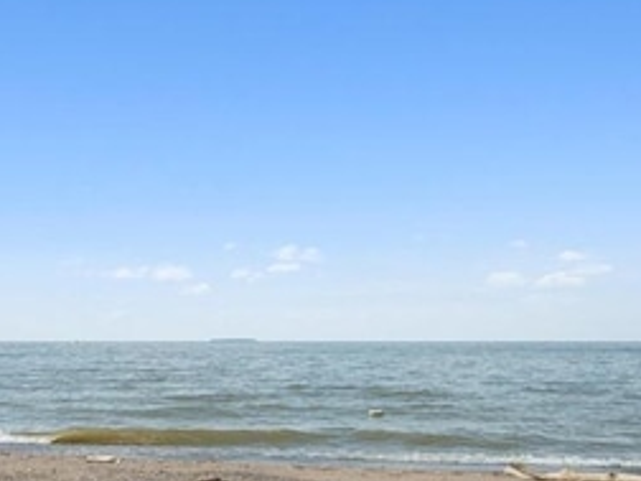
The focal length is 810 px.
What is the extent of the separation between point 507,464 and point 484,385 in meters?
25.9

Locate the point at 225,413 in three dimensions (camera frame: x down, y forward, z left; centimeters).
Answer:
(588, 2655, 323)

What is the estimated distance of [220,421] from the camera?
24476 mm

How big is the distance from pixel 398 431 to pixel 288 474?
8.35 meters

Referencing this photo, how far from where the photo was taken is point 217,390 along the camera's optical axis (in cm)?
3636

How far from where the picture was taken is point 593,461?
17523 millimetres

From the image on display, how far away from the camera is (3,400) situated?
3133 centimetres

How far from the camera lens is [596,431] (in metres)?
22.9

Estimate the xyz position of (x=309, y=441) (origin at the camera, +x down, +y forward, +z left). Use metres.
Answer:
(5.20, 20.38, 0.32)

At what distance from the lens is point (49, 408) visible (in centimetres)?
2834

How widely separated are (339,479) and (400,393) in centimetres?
2205

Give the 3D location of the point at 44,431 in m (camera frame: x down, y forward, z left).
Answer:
(5.43, 21.64, 7.83)

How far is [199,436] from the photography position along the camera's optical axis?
20863 millimetres

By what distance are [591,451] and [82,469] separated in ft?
38.8

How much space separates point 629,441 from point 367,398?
41.9 ft

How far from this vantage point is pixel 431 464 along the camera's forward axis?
16.9 metres

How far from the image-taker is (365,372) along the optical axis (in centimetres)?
5612
